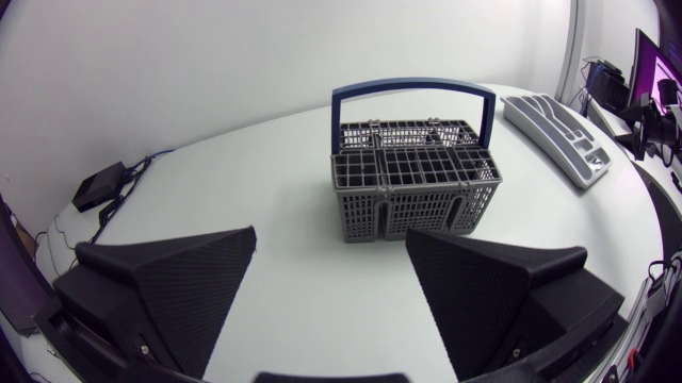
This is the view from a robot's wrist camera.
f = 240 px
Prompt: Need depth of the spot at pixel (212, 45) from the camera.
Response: 49.7 centimetres

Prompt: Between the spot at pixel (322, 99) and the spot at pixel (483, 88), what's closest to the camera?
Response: the spot at pixel (483, 88)

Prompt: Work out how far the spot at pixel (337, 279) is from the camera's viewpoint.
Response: 31.3 centimetres

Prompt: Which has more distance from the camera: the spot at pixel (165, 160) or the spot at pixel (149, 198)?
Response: the spot at pixel (165, 160)

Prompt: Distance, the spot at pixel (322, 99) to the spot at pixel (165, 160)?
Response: 51.0 centimetres

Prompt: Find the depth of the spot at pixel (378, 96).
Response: 71.3 centimetres

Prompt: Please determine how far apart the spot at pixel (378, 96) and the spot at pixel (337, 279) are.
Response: 57.4 centimetres

